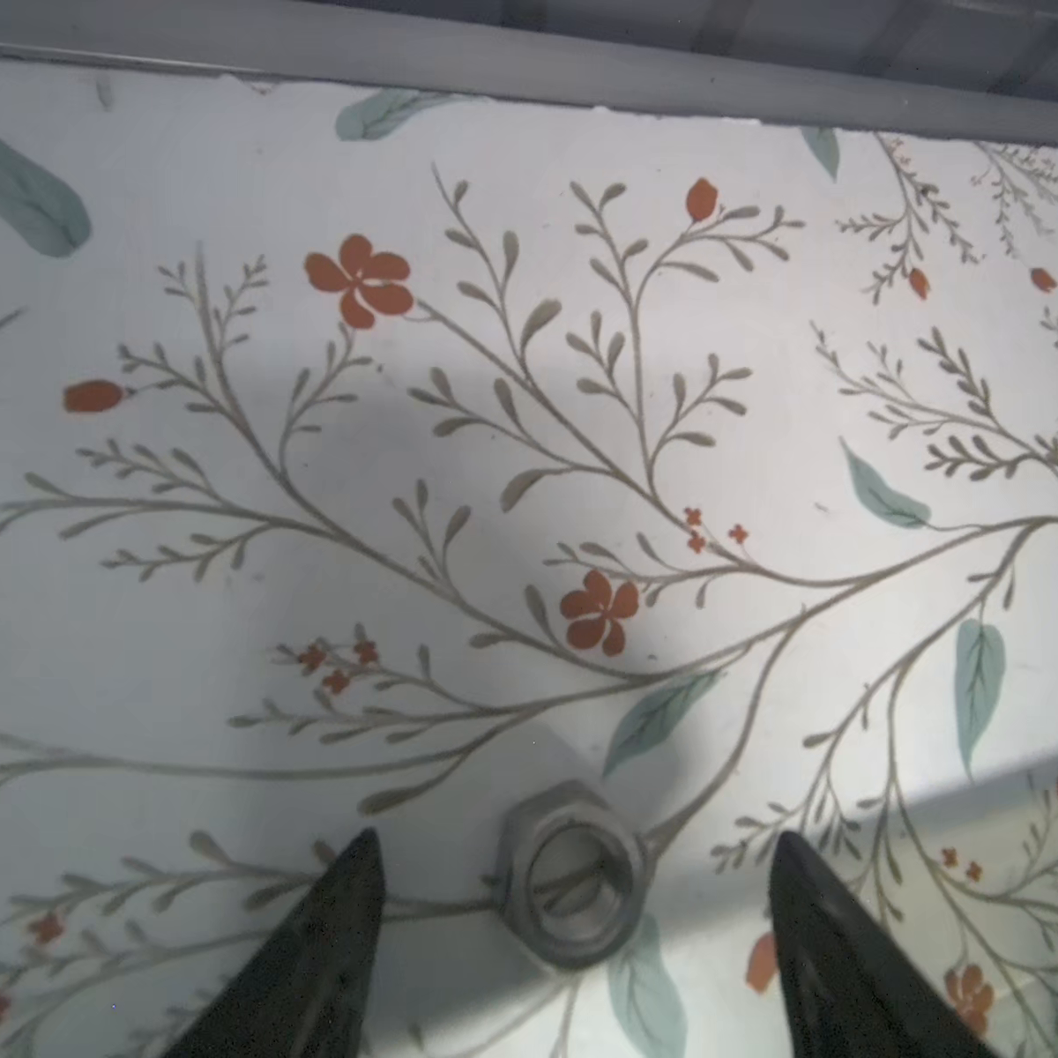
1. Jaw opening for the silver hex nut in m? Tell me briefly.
The span of the silver hex nut from edge to edge is 0.026 m.
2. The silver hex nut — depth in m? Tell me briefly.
From the viewpoint of this photo, the silver hex nut is 0.106 m away.
